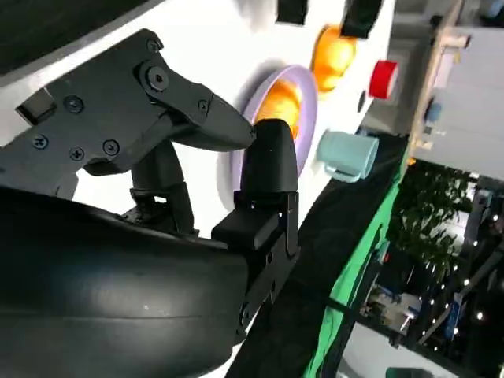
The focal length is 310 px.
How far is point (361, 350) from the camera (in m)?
1.54
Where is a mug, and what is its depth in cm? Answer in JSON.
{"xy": [347, 155], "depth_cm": 56.6}
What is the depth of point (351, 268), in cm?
95.8
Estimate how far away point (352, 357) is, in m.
1.53
